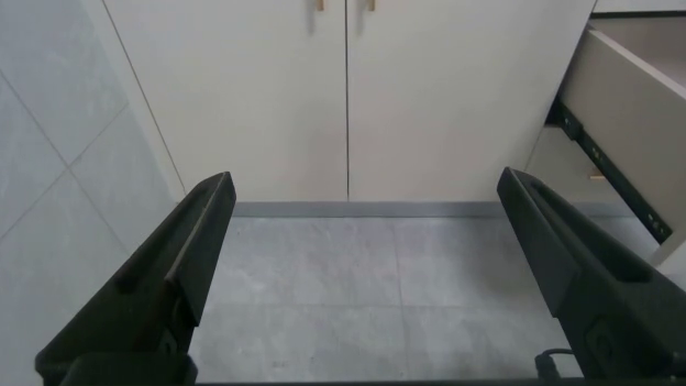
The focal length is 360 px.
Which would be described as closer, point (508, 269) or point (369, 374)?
point (369, 374)

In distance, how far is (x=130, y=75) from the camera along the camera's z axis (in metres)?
0.67

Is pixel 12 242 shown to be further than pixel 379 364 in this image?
No

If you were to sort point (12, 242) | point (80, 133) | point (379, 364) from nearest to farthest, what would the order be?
point (12, 242), point (80, 133), point (379, 364)

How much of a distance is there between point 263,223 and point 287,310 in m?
0.29

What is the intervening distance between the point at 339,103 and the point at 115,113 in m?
0.42

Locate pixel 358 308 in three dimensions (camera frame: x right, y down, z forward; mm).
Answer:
(36, 261, 804)

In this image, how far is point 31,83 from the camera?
1.604ft

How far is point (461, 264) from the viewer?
895 mm

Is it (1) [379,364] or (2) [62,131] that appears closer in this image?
(2) [62,131]

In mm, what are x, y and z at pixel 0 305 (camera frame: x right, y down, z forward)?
(-434, 142, 442)

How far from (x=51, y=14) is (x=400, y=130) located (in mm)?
613

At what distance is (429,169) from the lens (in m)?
0.83

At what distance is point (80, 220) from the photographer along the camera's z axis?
22.72 inches

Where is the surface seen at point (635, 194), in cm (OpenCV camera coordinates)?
(44.3, 0.2, 53.2)

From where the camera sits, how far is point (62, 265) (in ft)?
1.76

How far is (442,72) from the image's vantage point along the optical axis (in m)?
0.66

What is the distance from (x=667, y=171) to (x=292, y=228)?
79.2 centimetres

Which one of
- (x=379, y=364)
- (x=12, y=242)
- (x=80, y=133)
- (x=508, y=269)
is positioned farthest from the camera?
(x=508, y=269)

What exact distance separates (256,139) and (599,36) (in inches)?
25.96

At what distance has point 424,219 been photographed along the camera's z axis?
102.1 centimetres

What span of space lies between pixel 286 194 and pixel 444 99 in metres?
0.43

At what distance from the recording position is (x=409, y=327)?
768 millimetres
